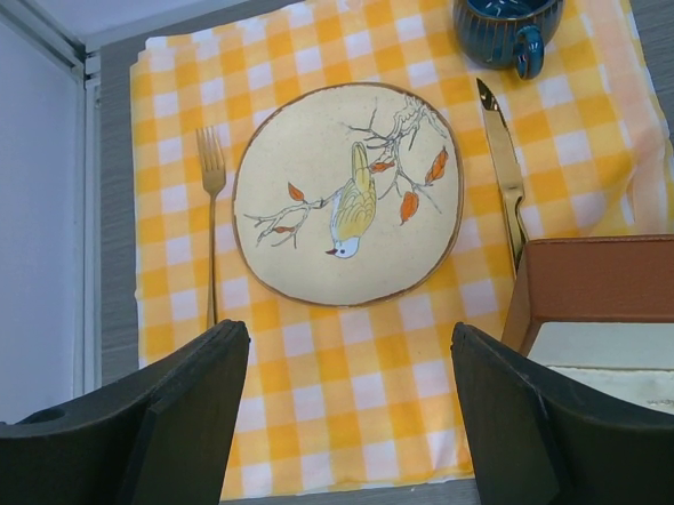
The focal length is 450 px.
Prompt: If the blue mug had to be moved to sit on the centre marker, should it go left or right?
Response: left

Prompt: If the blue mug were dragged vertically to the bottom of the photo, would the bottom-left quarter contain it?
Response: no

